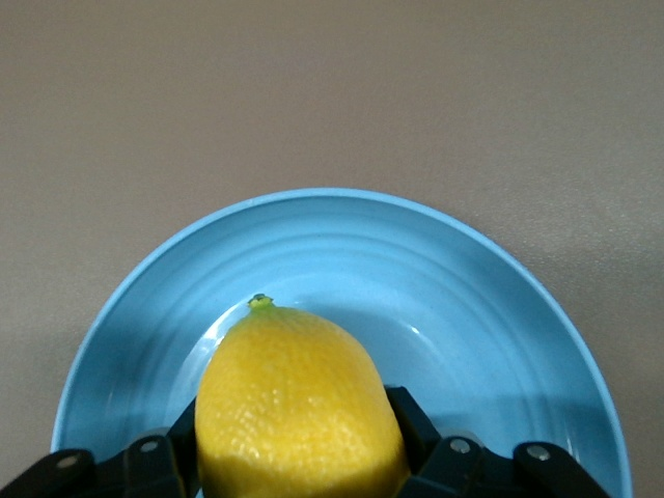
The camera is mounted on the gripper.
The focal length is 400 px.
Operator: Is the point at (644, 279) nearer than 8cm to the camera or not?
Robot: no
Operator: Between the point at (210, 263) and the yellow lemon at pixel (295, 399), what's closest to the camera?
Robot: That would be the yellow lemon at pixel (295, 399).
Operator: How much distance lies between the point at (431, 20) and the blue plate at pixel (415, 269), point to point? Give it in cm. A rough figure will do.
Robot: Looks like 11cm.
